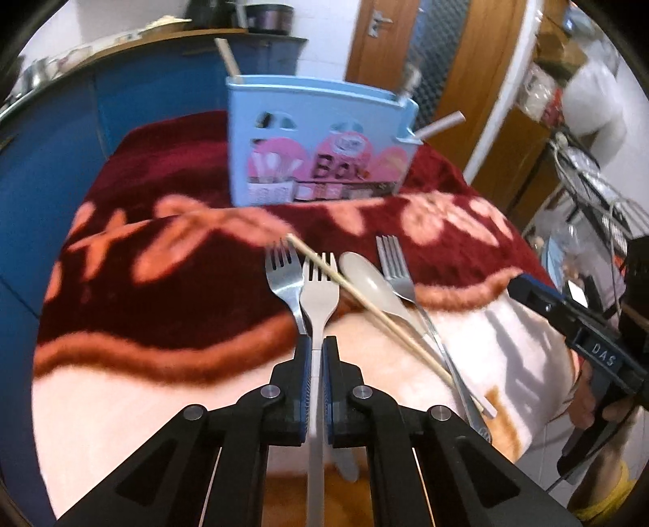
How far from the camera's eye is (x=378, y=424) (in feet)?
0.205

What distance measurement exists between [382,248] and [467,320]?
0.093 meters

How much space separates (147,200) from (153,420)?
22.3 cm

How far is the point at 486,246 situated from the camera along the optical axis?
239 millimetres

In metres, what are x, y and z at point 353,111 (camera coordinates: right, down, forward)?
(0.028, -0.133, 0.168)

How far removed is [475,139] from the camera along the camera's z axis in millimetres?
1104

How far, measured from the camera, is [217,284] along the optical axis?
0.163 m

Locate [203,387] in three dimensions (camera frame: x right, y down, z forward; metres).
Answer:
(-0.066, 0.063, 0.123)

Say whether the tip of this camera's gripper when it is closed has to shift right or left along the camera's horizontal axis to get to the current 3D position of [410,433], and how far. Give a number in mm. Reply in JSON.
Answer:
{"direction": "right", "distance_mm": 29}

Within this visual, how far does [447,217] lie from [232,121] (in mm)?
242

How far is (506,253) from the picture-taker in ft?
0.791

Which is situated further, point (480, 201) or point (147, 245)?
point (480, 201)

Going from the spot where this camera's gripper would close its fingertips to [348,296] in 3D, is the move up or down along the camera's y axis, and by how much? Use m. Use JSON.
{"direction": "up", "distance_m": 0.022}

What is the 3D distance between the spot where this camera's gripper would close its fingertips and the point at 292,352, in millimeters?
24

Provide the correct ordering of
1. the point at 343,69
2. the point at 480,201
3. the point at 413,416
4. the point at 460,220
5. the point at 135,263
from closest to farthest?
the point at 413,416 < the point at 135,263 < the point at 460,220 < the point at 480,201 < the point at 343,69

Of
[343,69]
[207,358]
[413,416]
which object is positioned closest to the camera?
[413,416]

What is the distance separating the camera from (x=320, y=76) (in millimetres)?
1117

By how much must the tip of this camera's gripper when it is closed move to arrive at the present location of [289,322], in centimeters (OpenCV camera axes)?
(-1.8, -0.6, 2.5)

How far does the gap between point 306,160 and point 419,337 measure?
167 mm

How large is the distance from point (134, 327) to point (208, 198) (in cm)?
15.8

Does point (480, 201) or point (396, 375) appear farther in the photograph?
point (480, 201)

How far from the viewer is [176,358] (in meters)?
0.129

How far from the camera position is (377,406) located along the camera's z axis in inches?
2.78

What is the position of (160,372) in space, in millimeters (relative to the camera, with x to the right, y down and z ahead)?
(-96, 57, 121)

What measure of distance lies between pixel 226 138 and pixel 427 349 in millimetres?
351

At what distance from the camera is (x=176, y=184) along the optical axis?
0.771 feet

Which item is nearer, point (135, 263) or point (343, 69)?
point (135, 263)
